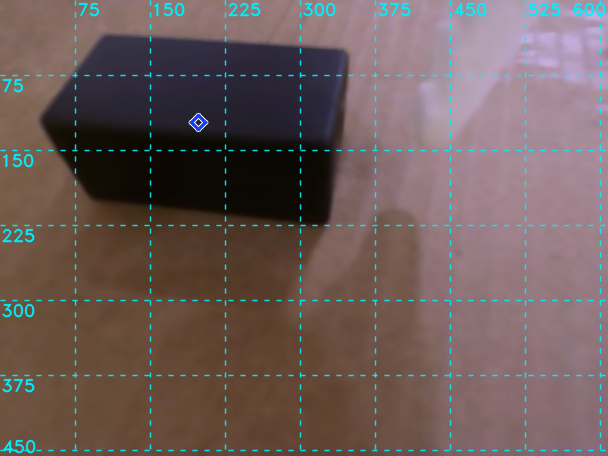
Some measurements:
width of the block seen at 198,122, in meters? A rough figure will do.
0.02 m.

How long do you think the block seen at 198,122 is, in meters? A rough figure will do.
0.04 m.

